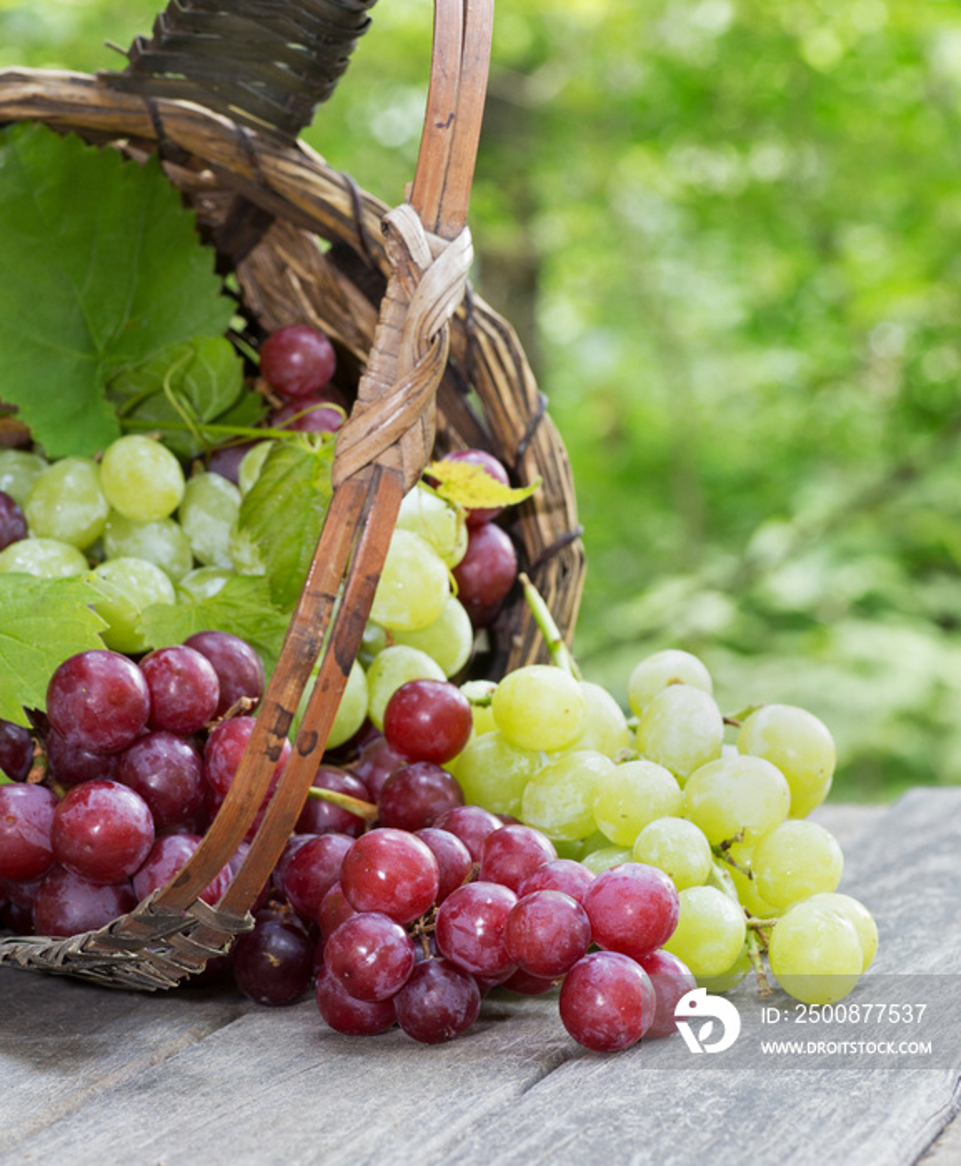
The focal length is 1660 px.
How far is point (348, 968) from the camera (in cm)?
32.2
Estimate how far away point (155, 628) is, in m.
0.378
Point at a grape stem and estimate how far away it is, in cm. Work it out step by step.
Pixel: (548, 628)
Edges: (520, 573), (575, 678)
Apparent span = √((575 - 520)² + (678 - 573)²) = 119 px
Real span ≈ 3.0 cm
Depth = focal length × real span / apparent span = 1660 × 3.0 / 119 = 41.8 cm
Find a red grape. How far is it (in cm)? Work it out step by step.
Pixel: (99, 702)
Edges: (57, 670), (140, 732)
Apparent span = √((140 - 57)² + (732 - 670)²) = 104 px
Real span ≈ 2.1 cm
Depth = focal length × real span / apparent span = 1660 × 2.1 / 104 = 33.5 cm
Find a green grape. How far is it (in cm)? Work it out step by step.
Pixel: (793, 752)
Edges: (760, 708), (825, 797)
Apparent span = √((825 - 760)² + (797 - 708)²) = 110 px
Real span ≈ 2.5 cm
Depth = focal length × real span / apparent span = 1660 × 2.5 / 110 = 37.7 cm
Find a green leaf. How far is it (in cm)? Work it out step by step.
Pixel: (288, 512)
Edges: (277, 605), (302, 435)
Apparent span = √((302 - 277)² + (605 - 435)²) = 172 px
Real span ≈ 4.1 cm
Depth = focal length × real span / apparent span = 1660 × 4.1 / 172 = 39.6 cm
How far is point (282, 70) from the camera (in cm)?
41.2
